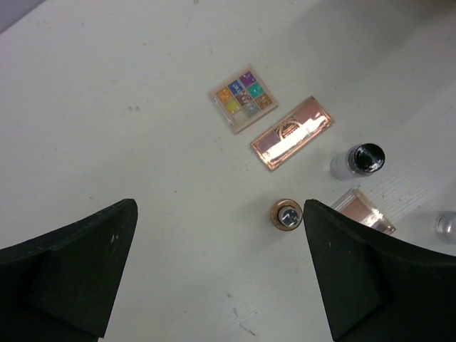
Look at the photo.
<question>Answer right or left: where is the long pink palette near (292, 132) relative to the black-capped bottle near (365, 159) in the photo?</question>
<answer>Left.</answer>
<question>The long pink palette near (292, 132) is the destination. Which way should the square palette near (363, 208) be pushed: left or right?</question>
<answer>Left.</answer>
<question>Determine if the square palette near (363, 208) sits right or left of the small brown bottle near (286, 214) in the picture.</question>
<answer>Right.</answer>
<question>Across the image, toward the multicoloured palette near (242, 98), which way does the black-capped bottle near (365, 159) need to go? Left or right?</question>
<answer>Left.</answer>
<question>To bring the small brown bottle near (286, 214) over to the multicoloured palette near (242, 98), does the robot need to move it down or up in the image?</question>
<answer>Up.</answer>
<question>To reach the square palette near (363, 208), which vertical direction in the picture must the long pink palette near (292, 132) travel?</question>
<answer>Down.</answer>
